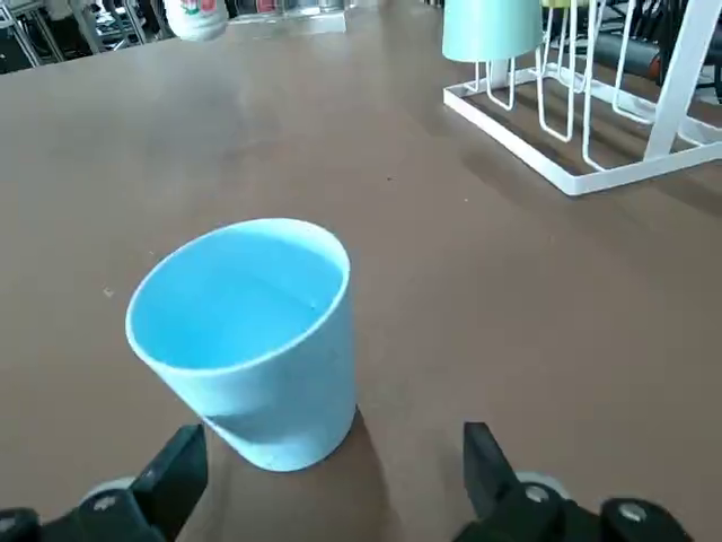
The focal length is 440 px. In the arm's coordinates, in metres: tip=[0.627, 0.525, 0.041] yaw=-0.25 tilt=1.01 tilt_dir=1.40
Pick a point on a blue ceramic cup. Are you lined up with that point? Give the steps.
Blue ceramic cup: at (239, 318)
Going straight down, the gripper lands at: (338, 426)
Gap right in the image ~ -0.045 m
Gap up in the image ~ 0.050 m
Image right, in the arm's axes = (cos(yaw), sin(yaw)) = (cos(-0.25), sin(-0.25)) = (0.969, -0.247)
Image up, in the arm's axes = (-sin(yaw), cos(yaw)) = (0.247, 0.969)
Move = gap right * image right + gap up * image up = -0.045 * (0.969, -0.247) + 0.050 * (0.247, 0.969) = (-0.031, 0.060) m
Target = tip + move = (0.627, 0.525) + (-0.031, 0.060) = (0.596, 0.585) m
Length of the move = sqrt((-0.031)**2 + 0.060**2) = 0.068 m
Lined up (within 0.02 m)? 0.068 >= 0.02, so no
